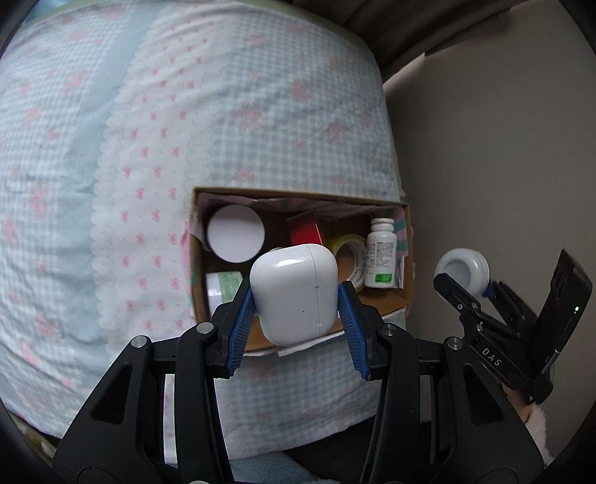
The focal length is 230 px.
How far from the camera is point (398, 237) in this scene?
0.358 meters

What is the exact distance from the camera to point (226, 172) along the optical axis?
0.316m

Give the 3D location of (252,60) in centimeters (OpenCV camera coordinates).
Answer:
(-8.6, -31.7, 34.1)

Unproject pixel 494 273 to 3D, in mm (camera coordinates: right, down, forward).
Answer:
(492, 113, 413)

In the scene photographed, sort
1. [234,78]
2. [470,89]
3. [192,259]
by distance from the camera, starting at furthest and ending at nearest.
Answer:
[470,89]
[234,78]
[192,259]

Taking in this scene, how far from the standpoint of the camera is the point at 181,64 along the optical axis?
0.280 meters

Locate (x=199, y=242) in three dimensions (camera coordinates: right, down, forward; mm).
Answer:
(-107, 15, 233)

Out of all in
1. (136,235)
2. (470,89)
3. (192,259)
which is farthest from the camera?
(470,89)

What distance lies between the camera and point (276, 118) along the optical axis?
356 mm

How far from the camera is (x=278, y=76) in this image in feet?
1.189

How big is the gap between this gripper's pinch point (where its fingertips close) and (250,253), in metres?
0.150

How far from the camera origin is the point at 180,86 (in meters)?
0.283

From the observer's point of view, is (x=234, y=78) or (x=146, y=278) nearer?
(x=146, y=278)

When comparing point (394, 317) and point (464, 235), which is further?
point (464, 235)

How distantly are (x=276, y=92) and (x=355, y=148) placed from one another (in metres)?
0.189

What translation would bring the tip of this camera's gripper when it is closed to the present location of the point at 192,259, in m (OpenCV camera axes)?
(-0.101, -0.005, 0.071)

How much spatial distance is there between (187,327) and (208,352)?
26.1cm

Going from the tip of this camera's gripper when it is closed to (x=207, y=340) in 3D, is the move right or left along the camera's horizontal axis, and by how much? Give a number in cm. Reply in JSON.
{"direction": "left", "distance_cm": 3.2}

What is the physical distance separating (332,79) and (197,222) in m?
0.416

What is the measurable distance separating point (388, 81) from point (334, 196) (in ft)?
2.372

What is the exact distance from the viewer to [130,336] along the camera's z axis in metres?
0.232

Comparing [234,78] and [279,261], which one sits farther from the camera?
[234,78]

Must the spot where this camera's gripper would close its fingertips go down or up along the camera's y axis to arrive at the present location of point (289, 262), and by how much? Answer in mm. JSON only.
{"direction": "up", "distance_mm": 20}

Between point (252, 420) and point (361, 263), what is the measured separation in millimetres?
345

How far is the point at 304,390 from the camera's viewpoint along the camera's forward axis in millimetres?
332

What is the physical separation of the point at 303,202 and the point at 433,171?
1.661 ft

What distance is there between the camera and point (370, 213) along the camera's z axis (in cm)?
39.4
